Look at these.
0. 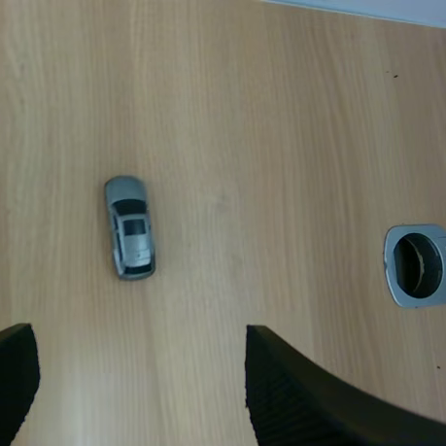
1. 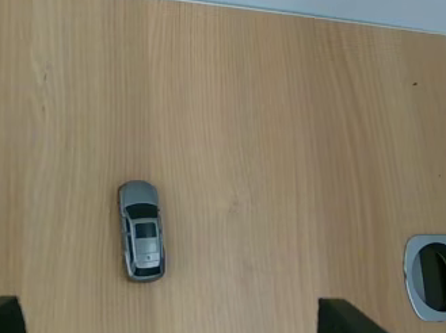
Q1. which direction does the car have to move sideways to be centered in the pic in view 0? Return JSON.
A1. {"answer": "right"}

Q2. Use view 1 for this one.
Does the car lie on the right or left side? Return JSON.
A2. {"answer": "left"}

